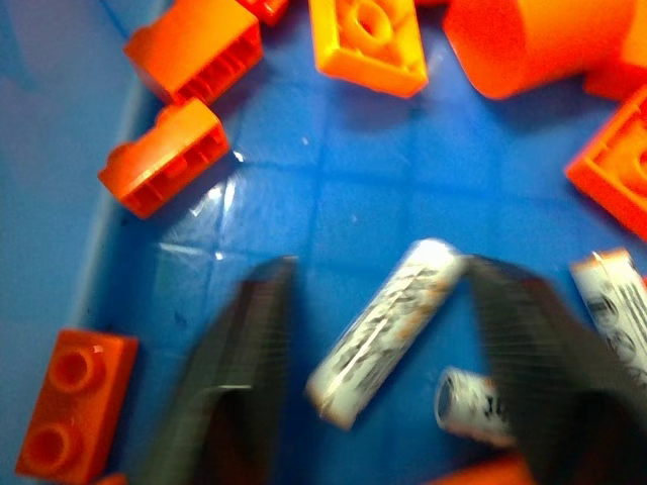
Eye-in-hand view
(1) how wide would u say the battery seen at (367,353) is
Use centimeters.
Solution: 1.4 centimeters
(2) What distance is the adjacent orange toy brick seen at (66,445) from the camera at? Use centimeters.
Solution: 8.4 centimeters
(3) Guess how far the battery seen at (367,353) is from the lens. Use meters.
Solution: 0.094 meters
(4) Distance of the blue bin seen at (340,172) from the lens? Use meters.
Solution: 0.117 meters
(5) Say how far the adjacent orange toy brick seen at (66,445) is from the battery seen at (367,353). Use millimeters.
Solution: 69 millimeters
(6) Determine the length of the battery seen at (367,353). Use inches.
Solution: 2.1 inches
